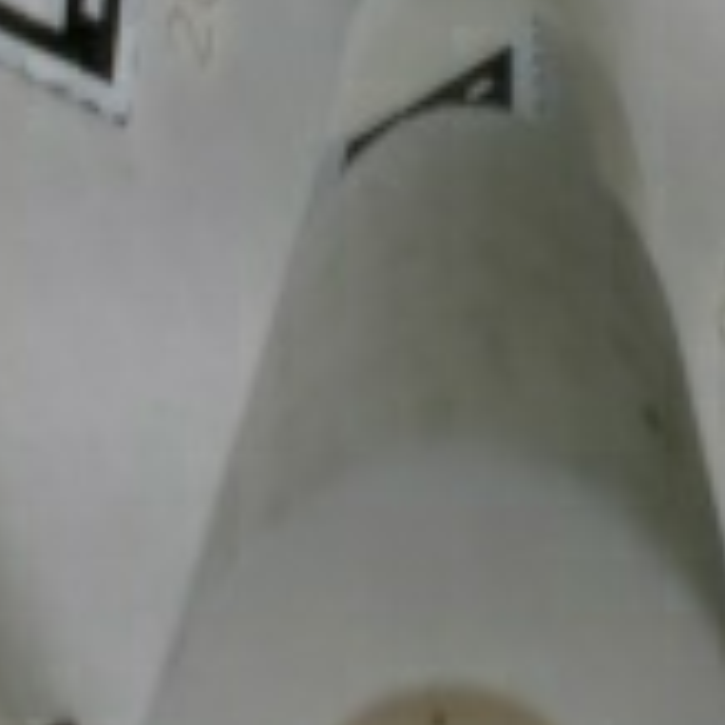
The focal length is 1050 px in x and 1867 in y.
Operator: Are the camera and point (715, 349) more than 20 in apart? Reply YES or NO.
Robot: NO.
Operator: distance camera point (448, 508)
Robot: Around 6.2 cm.
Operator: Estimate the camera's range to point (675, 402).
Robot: Around 7.7 cm.
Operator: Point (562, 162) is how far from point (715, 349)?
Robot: Around 7.9 cm.
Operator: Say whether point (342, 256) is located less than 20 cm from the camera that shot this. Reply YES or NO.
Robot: YES.
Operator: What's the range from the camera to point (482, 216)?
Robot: Around 8.0 cm.
